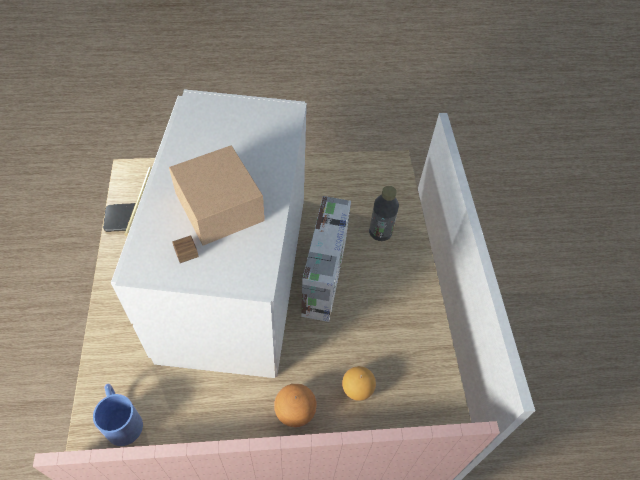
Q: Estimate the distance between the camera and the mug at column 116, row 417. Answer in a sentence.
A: The depth is 105.8 centimetres.
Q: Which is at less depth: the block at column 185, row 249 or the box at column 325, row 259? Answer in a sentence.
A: The block is the nearer one.
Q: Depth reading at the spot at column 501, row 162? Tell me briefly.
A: 250.2 centimetres.
